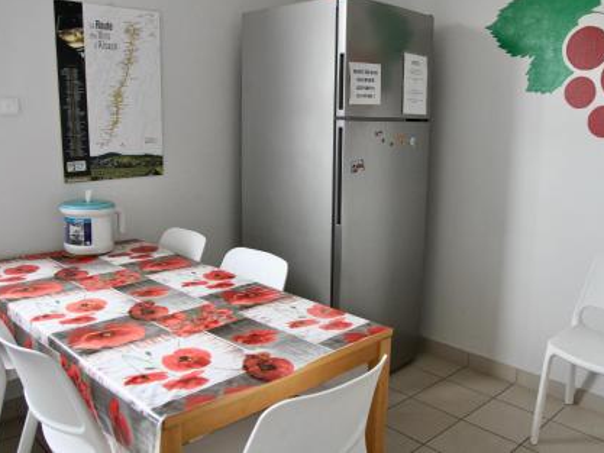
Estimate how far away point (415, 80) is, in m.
2.951
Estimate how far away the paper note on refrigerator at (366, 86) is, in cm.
270.3
